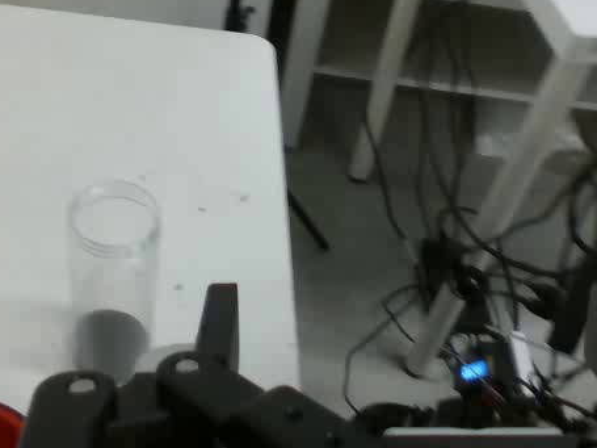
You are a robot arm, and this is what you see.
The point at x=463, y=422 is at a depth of 37.6 in.
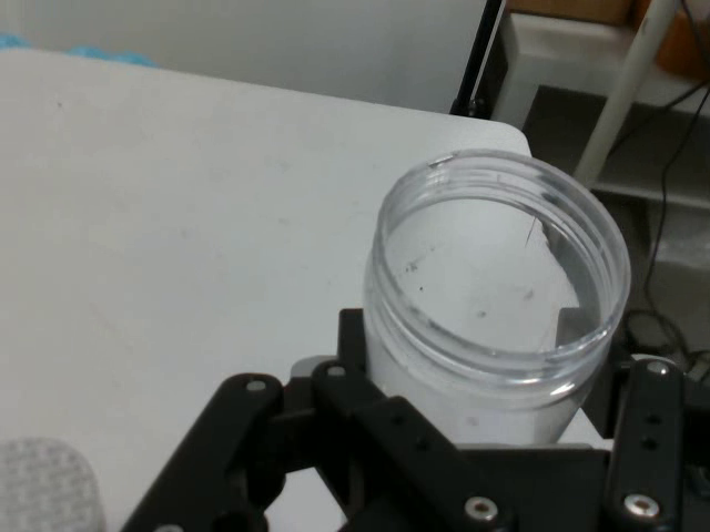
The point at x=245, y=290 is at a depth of 21.2 in.
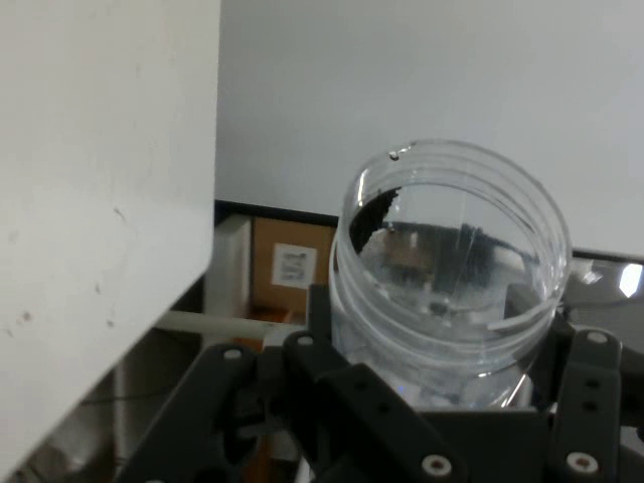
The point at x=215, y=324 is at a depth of 46.4 in.
